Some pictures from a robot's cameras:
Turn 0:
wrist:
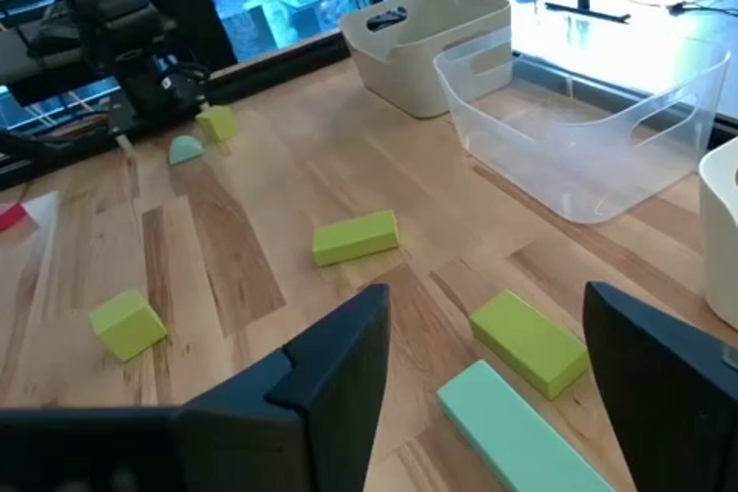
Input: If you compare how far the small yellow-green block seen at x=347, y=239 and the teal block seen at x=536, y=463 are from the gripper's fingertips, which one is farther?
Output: small yellow-green block
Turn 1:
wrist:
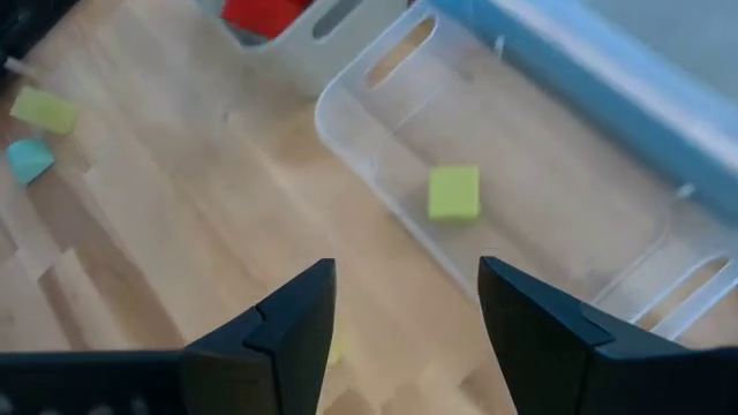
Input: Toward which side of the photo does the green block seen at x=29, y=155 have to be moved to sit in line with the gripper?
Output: right
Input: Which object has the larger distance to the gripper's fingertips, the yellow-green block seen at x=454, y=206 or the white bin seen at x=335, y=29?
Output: white bin
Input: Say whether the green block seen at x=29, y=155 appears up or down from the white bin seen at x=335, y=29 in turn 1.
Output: down
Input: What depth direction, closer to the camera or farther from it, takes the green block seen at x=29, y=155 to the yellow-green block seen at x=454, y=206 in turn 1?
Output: closer
